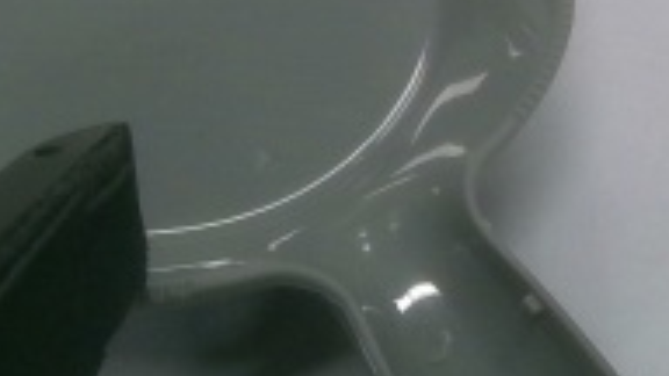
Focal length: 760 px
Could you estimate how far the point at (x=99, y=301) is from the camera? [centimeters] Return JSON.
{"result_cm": 8.4}
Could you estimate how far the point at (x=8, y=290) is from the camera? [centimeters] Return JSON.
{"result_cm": 6.7}
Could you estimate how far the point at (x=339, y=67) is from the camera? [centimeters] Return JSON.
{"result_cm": 16.9}
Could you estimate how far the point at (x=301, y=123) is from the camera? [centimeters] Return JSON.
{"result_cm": 16.1}
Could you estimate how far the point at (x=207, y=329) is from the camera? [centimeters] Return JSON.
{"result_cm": 13.8}
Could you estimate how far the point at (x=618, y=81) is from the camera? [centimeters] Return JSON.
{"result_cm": 17.5}
